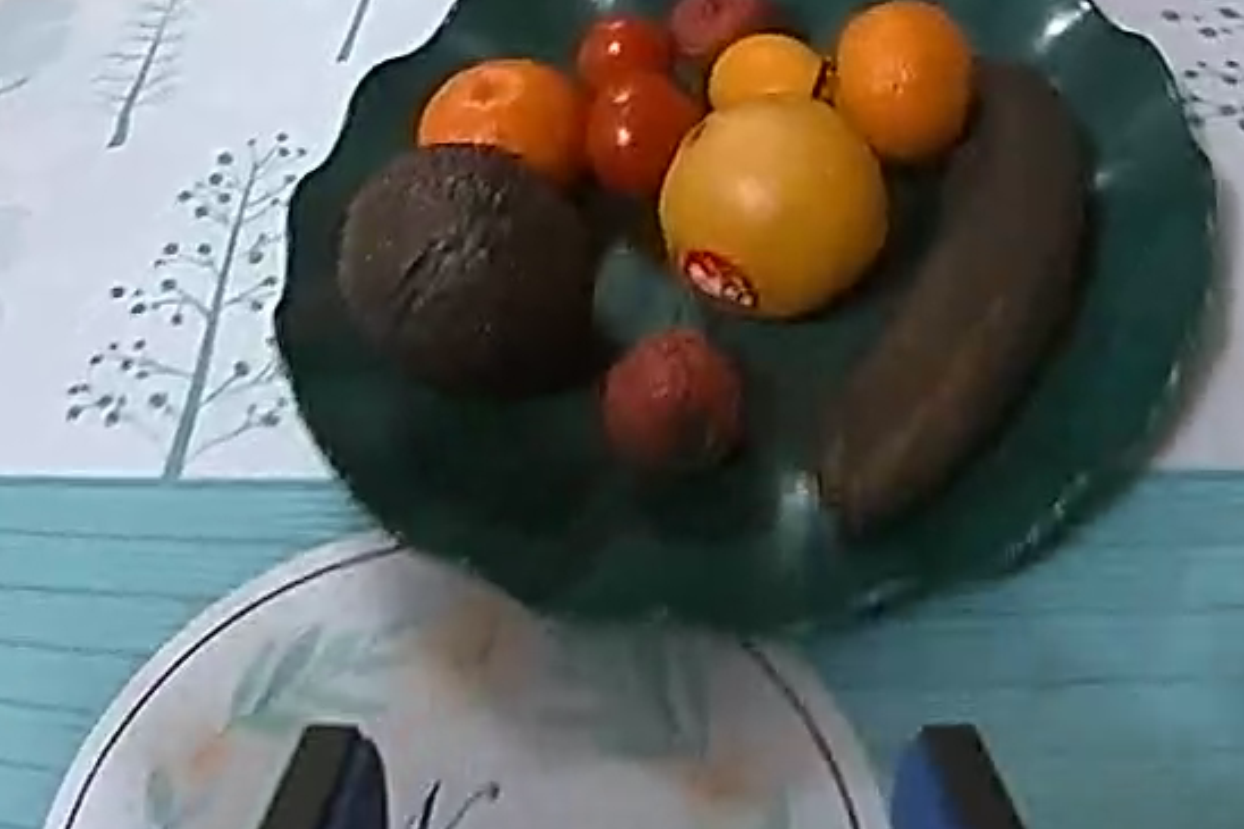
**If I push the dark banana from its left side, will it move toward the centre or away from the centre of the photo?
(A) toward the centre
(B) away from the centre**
B

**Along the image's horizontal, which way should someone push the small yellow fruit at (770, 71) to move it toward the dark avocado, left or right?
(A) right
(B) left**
B

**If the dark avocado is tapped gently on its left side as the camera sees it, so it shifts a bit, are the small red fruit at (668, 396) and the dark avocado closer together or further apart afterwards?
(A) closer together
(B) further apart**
A

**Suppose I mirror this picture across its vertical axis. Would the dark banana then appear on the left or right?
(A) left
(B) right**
A

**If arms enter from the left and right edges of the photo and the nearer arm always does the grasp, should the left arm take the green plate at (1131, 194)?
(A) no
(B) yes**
A

